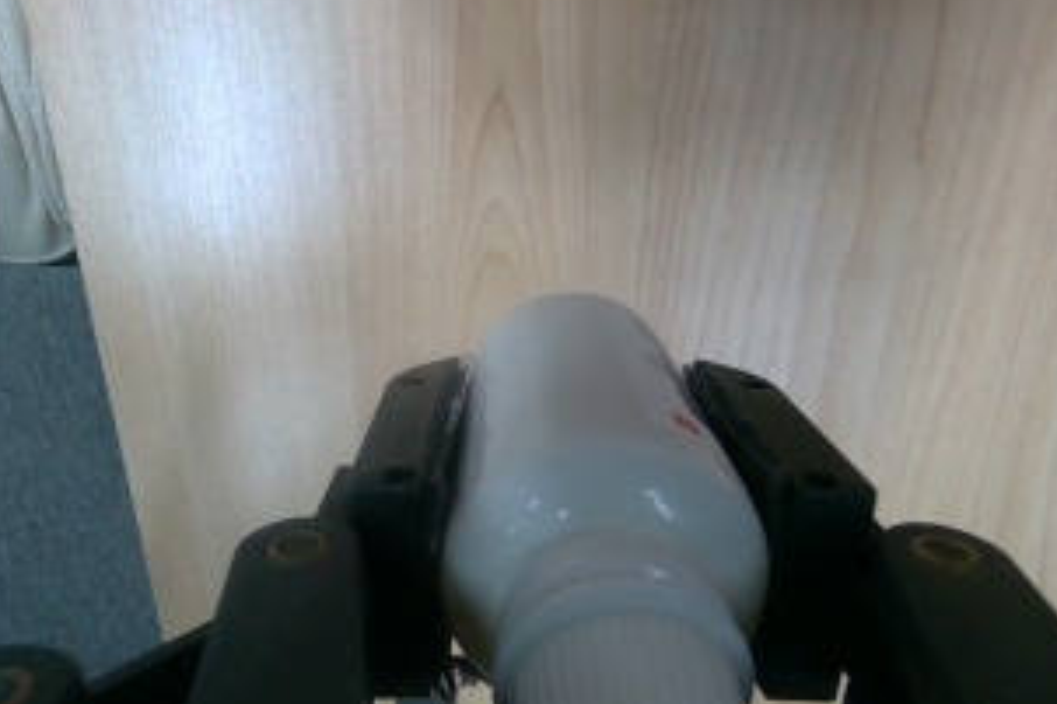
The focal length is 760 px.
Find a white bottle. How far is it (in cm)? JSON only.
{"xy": [607, 558], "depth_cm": 6.5}
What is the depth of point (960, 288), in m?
0.247
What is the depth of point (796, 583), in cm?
7.6
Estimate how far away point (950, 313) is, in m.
0.250
